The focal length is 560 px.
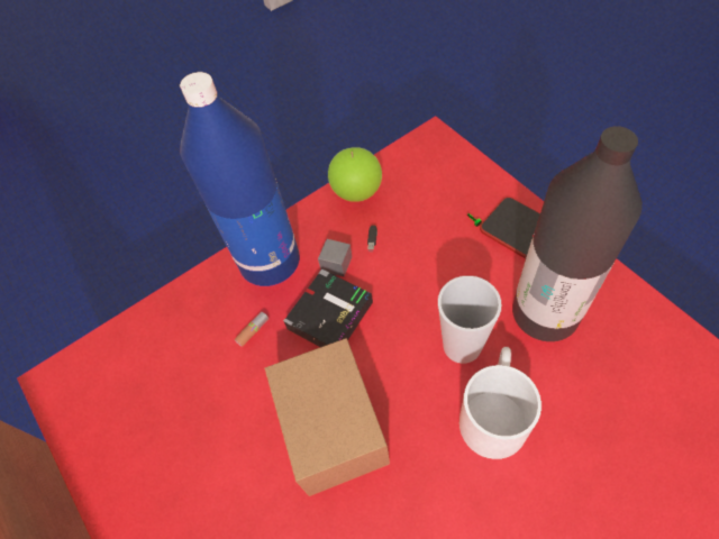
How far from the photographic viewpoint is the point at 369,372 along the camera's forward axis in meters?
0.698

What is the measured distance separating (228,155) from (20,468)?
518 mm

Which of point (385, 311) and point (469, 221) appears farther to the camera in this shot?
point (469, 221)

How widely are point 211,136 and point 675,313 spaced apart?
60.3 cm

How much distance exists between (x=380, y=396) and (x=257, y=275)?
9.09 inches

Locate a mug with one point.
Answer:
[499,410]

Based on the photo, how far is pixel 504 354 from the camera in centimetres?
61.9

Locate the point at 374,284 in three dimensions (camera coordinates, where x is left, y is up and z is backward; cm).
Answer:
(-2.1, -2.1, -76.5)

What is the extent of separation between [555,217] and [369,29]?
1.978 m

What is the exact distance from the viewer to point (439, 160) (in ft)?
2.870

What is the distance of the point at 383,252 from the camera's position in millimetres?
792

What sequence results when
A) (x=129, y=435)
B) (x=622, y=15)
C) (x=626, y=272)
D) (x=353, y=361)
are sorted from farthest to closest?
(x=622, y=15), (x=626, y=272), (x=129, y=435), (x=353, y=361)

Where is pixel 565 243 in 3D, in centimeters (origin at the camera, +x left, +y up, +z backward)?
(-19.8, 2.5, -52.9)

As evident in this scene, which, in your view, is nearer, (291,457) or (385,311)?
(291,457)

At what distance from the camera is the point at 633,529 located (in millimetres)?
579

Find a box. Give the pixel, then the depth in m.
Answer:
(328, 310), 0.720 m

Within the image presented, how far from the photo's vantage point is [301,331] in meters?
0.712

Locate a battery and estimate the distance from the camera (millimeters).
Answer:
(251, 329), 730 millimeters

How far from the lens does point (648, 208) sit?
1.686 m

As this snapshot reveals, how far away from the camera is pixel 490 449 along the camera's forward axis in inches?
23.68
